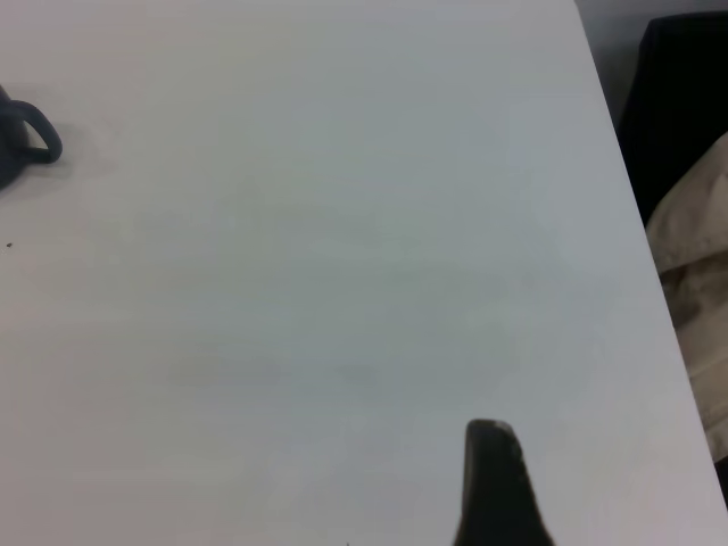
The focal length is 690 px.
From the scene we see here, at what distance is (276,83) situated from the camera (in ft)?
2.053

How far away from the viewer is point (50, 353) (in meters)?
0.492

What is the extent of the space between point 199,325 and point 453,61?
345 millimetres

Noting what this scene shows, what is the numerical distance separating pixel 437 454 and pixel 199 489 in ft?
0.518

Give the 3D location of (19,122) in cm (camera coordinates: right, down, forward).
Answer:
(-25.4, -11.8, 52.4)

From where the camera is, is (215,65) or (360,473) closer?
(360,473)

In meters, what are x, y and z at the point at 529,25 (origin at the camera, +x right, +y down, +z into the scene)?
(0.167, -0.247, 0.680)

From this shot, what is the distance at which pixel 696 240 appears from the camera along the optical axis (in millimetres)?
706

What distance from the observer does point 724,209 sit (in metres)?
0.693

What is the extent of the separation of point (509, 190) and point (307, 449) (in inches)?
10.75

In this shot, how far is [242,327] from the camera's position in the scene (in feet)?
1.667

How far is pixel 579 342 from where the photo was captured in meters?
0.514

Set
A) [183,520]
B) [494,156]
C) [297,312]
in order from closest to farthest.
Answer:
[183,520]
[297,312]
[494,156]

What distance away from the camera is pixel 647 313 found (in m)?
0.529

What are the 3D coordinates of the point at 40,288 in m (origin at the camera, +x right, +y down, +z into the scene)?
(-0.234, 0.007, 0.516)

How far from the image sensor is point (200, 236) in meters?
0.544

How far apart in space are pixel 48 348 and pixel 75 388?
0.038 m

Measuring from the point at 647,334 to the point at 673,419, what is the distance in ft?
0.213

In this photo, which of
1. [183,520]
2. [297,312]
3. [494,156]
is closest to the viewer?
[183,520]

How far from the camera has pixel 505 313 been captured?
1.717ft

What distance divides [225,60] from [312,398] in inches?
13.13

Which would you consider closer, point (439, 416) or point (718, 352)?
point (439, 416)

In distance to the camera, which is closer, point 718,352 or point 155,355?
point 155,355
